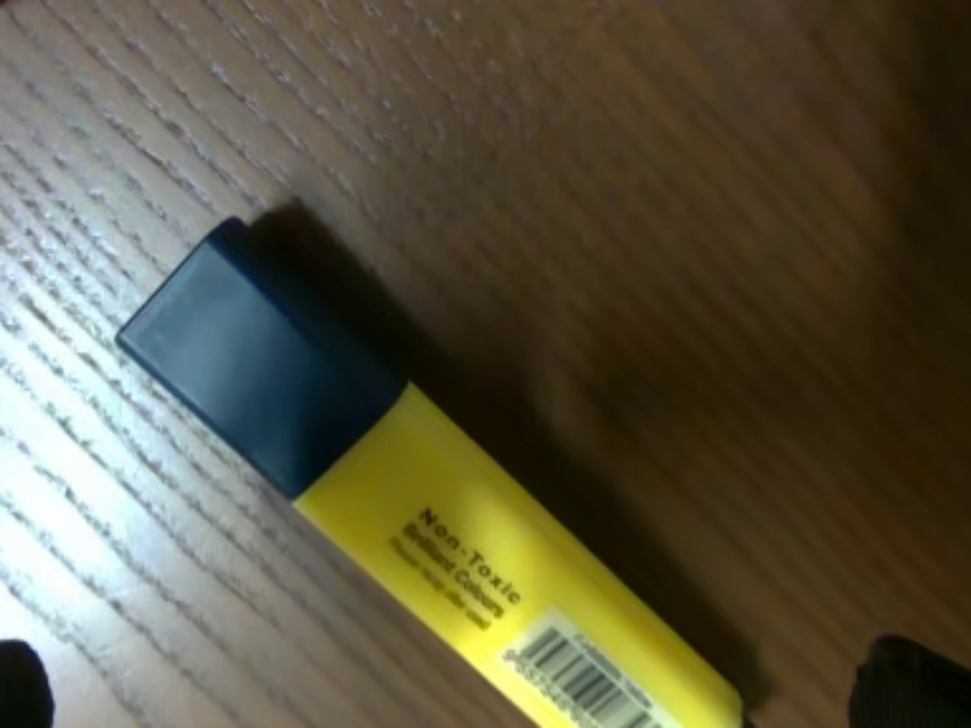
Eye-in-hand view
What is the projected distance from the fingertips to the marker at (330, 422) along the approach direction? That'd be 1.2 in.
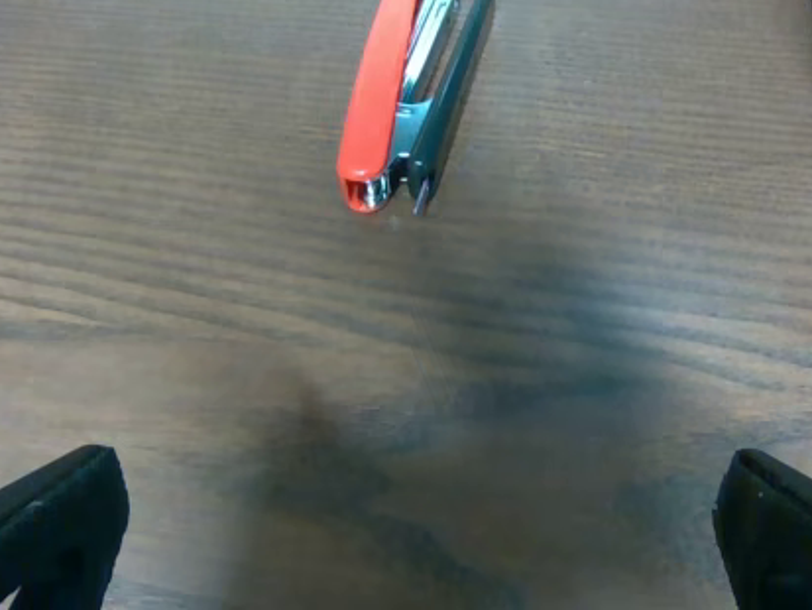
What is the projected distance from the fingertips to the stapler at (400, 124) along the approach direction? That'd be 5.2 in.
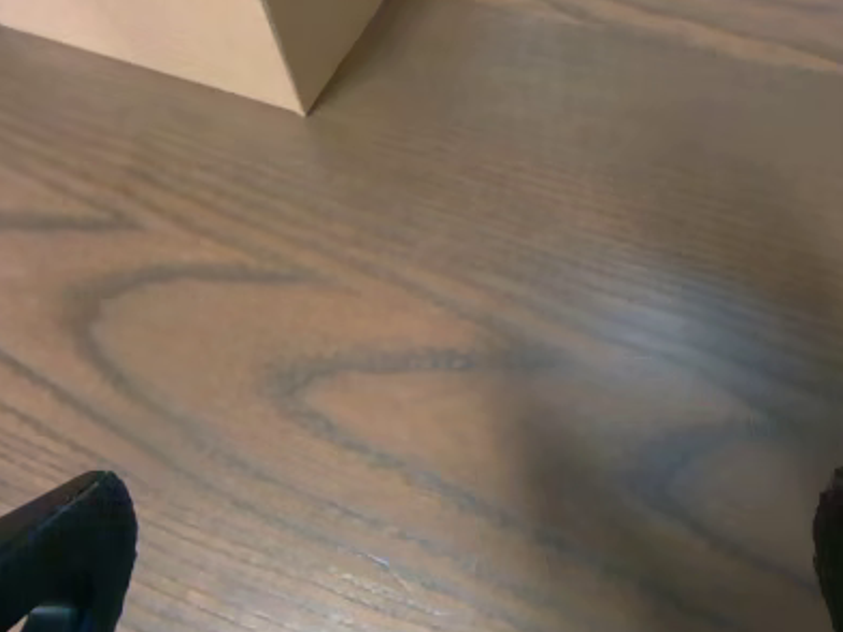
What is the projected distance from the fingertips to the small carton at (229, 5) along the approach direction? That'd be 9.1 in.
